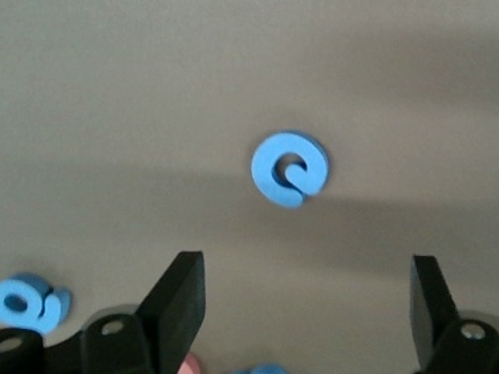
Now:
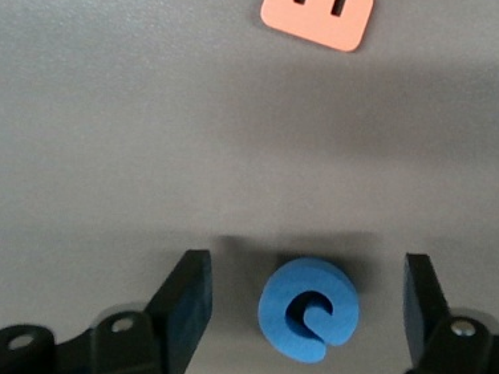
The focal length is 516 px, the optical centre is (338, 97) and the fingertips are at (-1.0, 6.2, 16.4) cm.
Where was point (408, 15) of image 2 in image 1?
out of view
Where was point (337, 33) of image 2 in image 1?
out of view
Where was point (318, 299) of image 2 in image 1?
[296, 159]
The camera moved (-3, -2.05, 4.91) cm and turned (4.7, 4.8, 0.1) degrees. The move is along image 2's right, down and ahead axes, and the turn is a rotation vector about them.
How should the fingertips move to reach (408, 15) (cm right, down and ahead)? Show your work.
In image 1: out of view, so can't triangulate
Depth by eye ≈ 16.6 cm
Right of the camera = (x − centre x) × depth ÷ focal length = (408 − 338) × 16.6 ÷ 516 = 2.3 cm
Down from the camera = (y − centre y) × depth ÷ focal length = (15 − 97) × 16.6 ÷ 516 = -2.6 cm
Offset = (right, down, depth) − fingertips = (2.3, -2.6, 16.6) − (-1.0, 6.2, 16.4) = (3.3, -8.8, 0.2) cm
Between the fingers? no
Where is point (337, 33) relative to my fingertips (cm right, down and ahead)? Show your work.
In image 1: out of view, so can't triangulate
Depth by eye ≈ 15.8 cm
Right of the camera = (x − centre x) × depth ÷ focal length = (337 − 338) × 15.8 ÷ 516 = 0.0 cm
Down from the camera = (y − centre y) × depth ÷ focal length = (33 − 97) × 15.8 ÷ 516 = -2.0 cm
Offset = (right, down, depth) − fingertips = (0.0, -2.0, 15.8) − (-1.0, 6.2, 16.4) = (1.0, -8.2, -0.6) cm
Between the fingers? no
